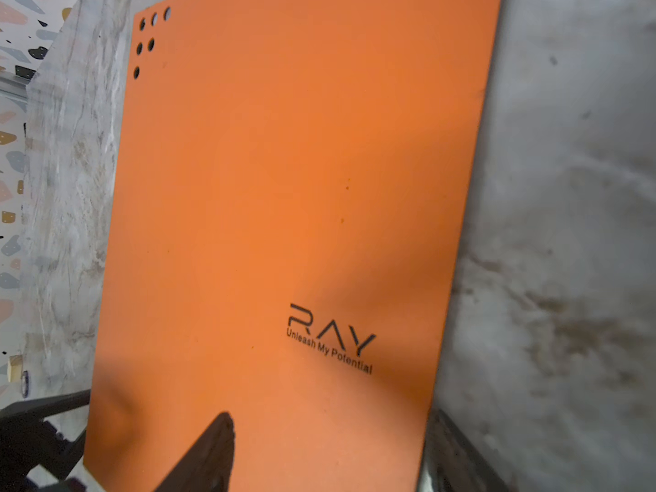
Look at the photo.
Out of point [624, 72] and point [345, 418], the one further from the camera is point [345, 418].
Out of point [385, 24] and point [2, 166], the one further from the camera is point [2, 166].
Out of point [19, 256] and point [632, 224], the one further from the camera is point [19, 256].
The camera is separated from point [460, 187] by 9.0 cm.
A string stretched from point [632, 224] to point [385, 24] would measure 9.1 cm.
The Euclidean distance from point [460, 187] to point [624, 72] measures 4.2 cm.
